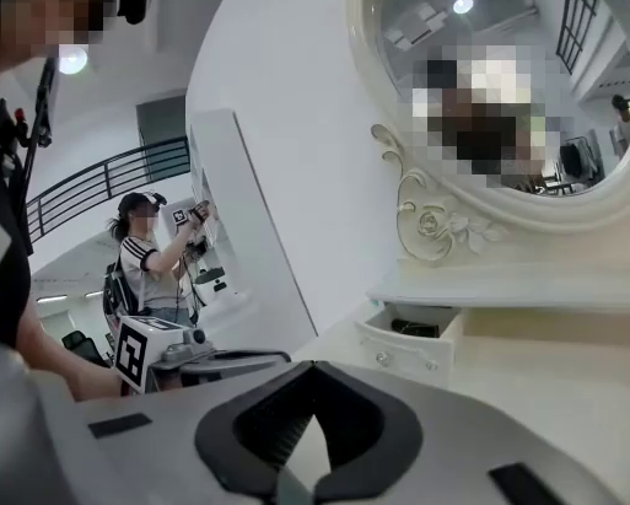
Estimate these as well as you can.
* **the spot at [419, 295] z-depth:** 27cm
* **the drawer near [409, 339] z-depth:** 21cm
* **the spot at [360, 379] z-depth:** 8cm
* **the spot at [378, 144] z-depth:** 35cm
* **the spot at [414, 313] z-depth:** 31cm
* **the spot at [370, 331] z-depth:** 26cm
